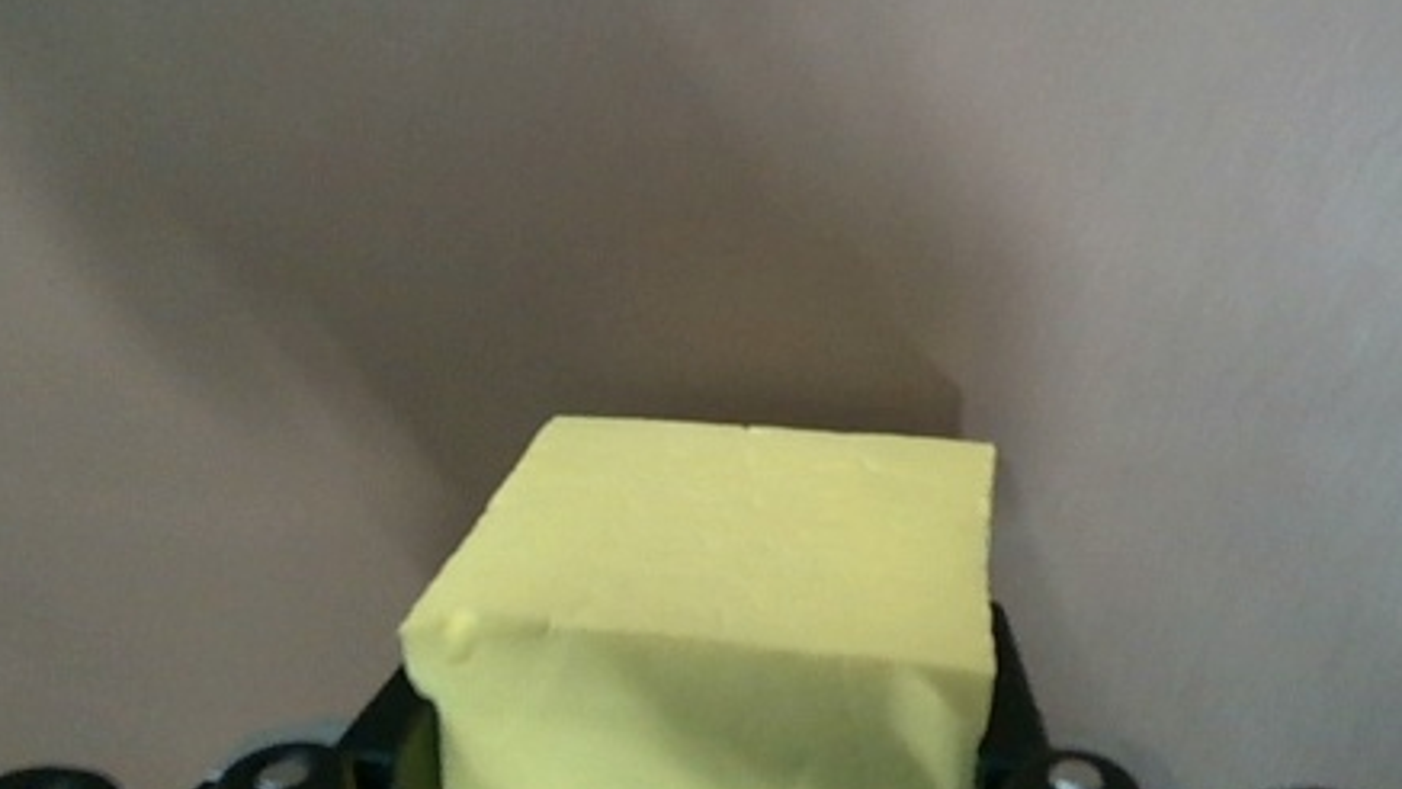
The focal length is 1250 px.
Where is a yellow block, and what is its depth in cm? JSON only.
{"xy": [704, 643], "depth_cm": 11.6}
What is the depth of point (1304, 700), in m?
0.19
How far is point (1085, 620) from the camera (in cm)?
18.8
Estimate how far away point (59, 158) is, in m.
0.19
